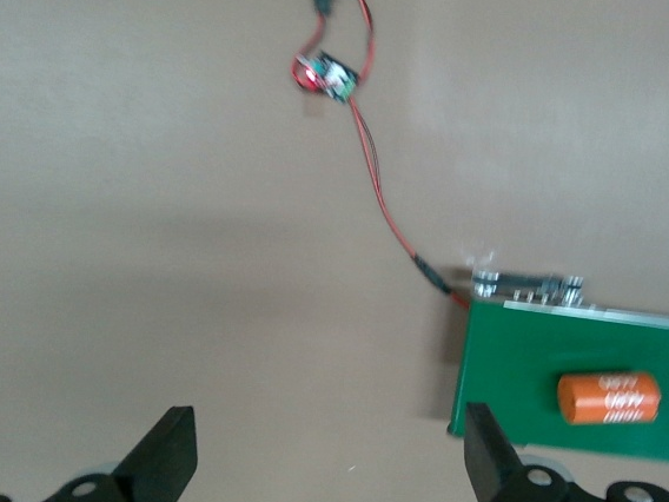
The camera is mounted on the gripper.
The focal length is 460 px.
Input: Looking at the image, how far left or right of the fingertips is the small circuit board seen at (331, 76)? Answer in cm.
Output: 2.2 cm to the left.
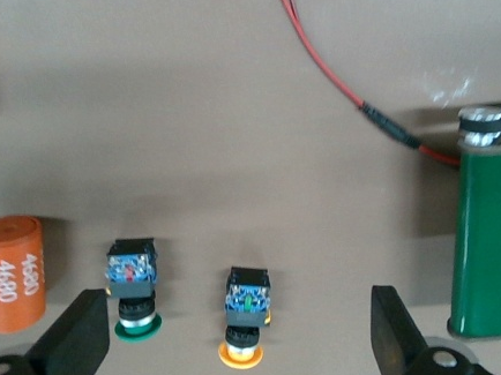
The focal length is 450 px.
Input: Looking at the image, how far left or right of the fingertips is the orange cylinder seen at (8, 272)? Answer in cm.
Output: 18.7 cm to the left.
